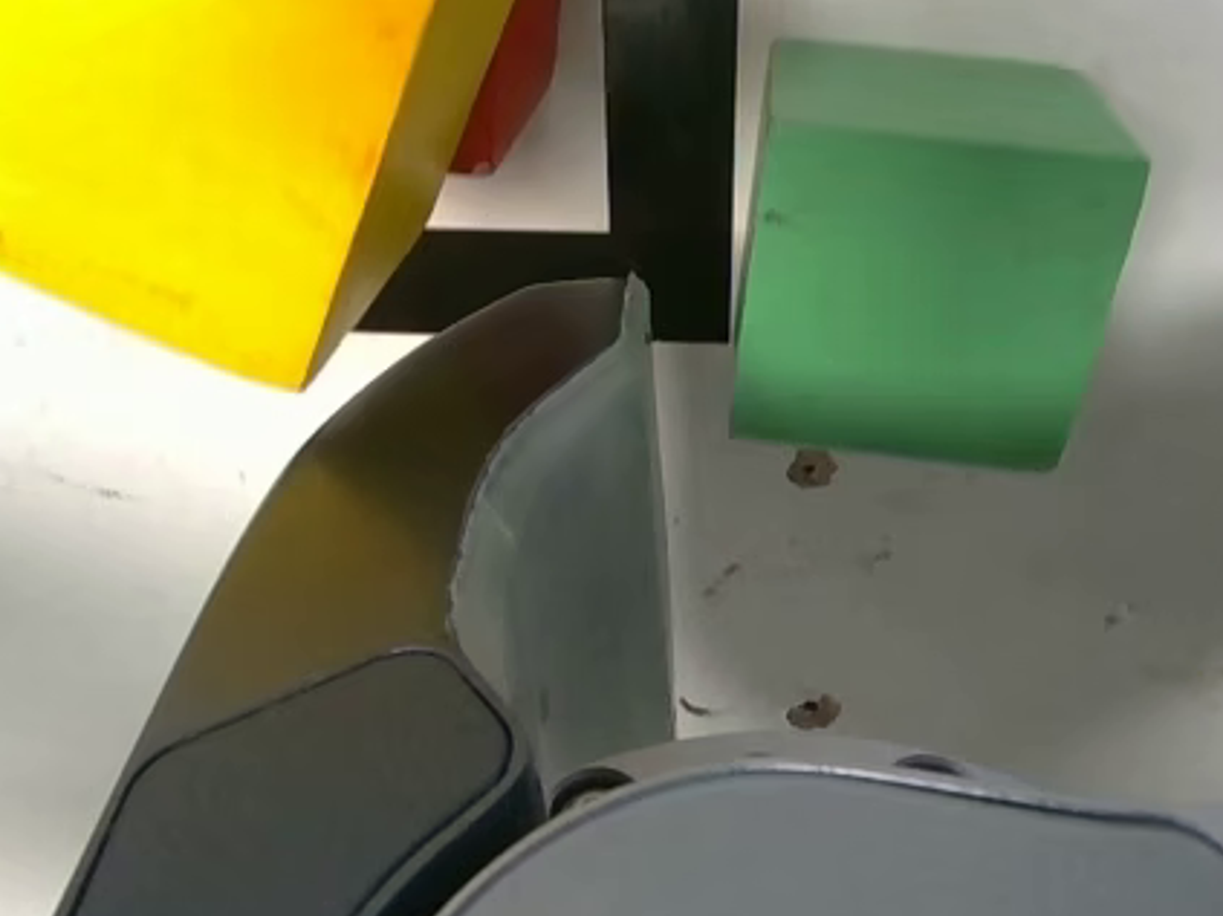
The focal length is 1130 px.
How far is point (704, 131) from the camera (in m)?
0.159
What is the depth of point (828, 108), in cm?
12.3
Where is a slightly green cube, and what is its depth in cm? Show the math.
Position in the image: (946, 203)
Edge pixels: (752, 234), (1117, 278)
Span in the image = sqrt((1117 - 752)^2 + (278 - 234)^2) = 368 px
True span: about 3.9 cm
Distance from the camera = focal length * true span / span in the image = 1130 * 3.9 / 368 = 12.0 cm
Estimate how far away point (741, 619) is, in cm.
20.2
